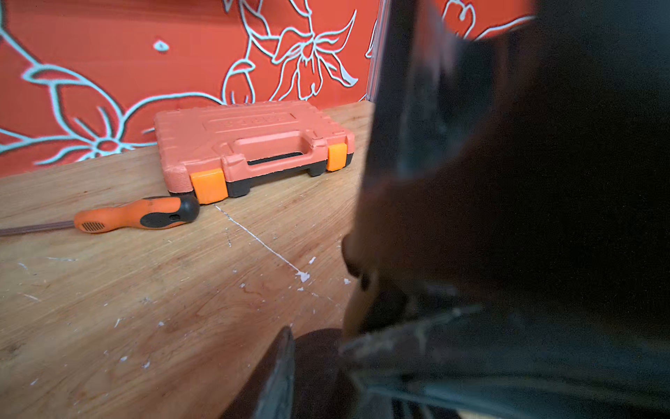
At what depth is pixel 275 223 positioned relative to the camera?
0.950ft

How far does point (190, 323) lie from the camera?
19.2 cm

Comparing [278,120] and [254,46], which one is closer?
[278,120]

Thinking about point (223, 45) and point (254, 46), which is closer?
point (223, 45)

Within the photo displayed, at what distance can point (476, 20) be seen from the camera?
0.565 metres

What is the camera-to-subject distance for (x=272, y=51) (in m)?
0.519

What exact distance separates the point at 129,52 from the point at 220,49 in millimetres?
141

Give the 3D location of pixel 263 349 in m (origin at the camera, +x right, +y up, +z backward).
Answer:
(-0.059, -0.107, -0.183)

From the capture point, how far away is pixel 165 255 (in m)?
0.238

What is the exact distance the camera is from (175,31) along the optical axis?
387mm

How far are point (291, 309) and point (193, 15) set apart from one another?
473 mm

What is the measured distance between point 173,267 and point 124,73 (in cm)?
33.2

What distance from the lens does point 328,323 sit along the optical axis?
0.670ft

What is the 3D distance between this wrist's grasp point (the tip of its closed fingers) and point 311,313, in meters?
0.124

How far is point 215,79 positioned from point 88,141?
0.737 feet

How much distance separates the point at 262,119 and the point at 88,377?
331mm

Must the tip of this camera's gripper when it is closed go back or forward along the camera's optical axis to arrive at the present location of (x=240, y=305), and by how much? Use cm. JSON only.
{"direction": "forward", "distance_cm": 11.2}

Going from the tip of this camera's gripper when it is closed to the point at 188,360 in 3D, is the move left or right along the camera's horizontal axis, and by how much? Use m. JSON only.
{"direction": "left", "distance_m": 0.111}

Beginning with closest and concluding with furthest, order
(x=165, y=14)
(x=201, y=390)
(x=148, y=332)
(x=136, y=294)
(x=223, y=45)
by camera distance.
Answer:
(x=201, y=390) < (x=148, y=332) < (x=136, y=294) < (x=165, y=14) < (x=223, y=45)

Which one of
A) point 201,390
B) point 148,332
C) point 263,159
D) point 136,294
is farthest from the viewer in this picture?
point 263,159

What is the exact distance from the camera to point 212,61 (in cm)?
44.5

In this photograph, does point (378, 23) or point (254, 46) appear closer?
point (254, 46)

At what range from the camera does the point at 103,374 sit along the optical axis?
16.1cm

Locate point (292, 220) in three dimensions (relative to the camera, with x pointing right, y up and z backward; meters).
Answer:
(-0.058, -0.020, -0.298)

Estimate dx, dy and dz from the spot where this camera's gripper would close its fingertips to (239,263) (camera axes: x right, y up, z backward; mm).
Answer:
(-102, -7, -146)

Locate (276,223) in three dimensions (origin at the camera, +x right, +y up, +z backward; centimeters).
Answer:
(-7.7, -2.4, -29.0)

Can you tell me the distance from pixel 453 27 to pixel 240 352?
0.771m
